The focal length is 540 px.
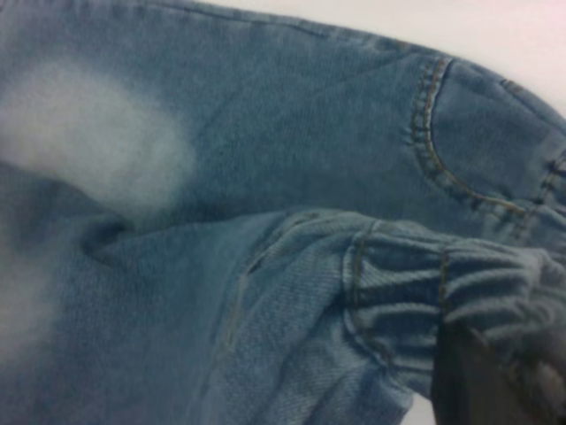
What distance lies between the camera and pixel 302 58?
0.34 meters

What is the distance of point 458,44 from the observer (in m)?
0.33

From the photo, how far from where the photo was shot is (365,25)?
35.1 cm

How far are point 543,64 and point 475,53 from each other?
3.8 centimetres

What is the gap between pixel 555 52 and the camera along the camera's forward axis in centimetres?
30.6

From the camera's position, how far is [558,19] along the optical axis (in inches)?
12.22

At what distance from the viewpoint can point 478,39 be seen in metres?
0.32

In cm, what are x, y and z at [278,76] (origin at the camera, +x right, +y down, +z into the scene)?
(0.0, -8.8, 33.7)

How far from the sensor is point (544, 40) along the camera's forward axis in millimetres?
310

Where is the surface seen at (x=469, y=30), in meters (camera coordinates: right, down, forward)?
(0.115, -0.113, 0.328)

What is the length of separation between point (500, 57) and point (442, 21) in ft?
0.14

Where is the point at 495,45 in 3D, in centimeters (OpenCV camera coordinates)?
(12.8, -10.1, 31.9)

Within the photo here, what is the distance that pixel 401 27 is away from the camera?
13.49 inches

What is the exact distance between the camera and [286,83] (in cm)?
33.4
